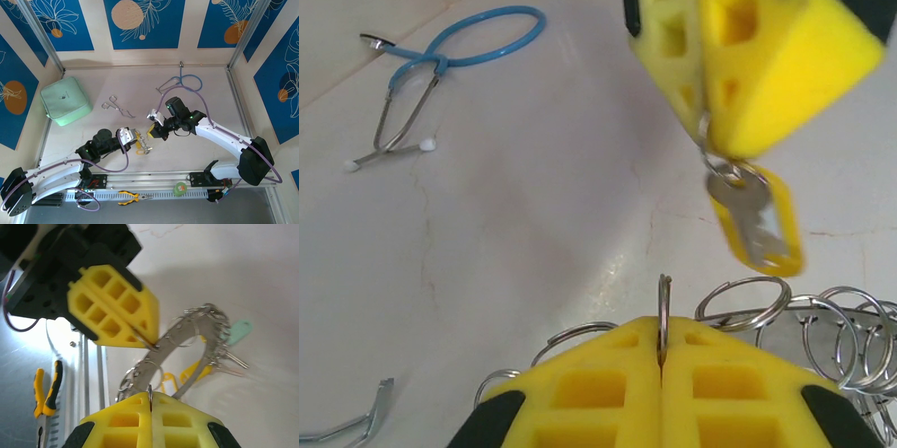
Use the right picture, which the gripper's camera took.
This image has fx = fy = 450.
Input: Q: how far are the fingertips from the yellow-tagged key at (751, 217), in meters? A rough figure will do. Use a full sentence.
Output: The gap between the jaw tips and the yellow-tagged key at (751, 217) is about 0.03 meters.
